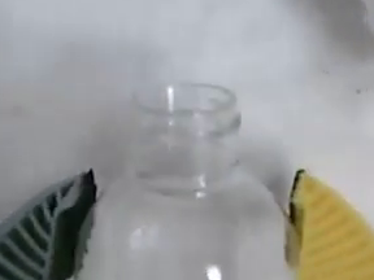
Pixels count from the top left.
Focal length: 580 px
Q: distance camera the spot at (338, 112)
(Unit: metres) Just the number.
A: 0.124
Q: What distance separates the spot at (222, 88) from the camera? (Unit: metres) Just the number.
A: 0.122
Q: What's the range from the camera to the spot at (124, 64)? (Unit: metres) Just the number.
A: 0.121
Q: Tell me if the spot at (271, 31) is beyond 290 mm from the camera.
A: nope
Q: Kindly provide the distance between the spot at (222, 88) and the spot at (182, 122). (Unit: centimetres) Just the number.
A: 1.4
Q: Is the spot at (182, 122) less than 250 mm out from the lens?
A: yep
